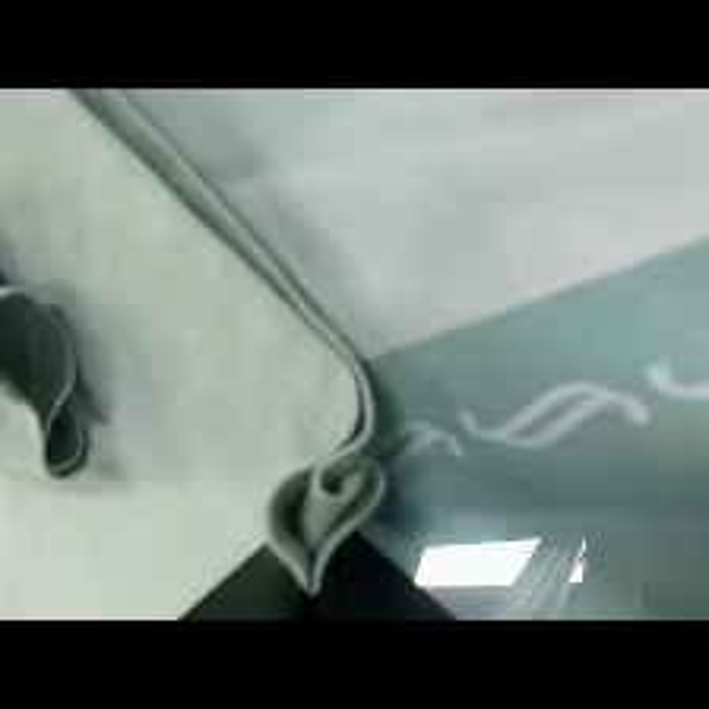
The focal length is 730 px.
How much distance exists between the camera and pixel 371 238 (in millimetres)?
144

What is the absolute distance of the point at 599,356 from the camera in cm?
12.8

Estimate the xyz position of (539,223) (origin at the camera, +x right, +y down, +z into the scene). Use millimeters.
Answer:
(39, -29, 121)

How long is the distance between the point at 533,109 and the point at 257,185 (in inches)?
2.44

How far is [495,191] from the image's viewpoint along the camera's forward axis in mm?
123

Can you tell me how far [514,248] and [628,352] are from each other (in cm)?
2.6

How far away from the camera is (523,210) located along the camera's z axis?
0.400ft

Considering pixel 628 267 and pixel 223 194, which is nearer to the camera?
pixel 628 267

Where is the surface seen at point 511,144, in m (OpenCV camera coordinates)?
(0.033, -0.040, 0.117)

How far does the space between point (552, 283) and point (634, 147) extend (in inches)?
1.03

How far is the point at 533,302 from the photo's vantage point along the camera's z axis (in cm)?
13.0

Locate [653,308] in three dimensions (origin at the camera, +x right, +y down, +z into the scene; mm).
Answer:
(56, -14, 118)

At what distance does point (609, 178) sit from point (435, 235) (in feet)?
0.108

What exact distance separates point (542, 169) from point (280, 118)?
5.4 cm

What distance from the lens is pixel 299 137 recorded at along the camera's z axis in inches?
5.59

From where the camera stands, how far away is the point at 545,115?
0.112 metres

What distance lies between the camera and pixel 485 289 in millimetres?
134

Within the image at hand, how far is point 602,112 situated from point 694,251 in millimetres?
25

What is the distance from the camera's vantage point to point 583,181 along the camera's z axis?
4.48 inches
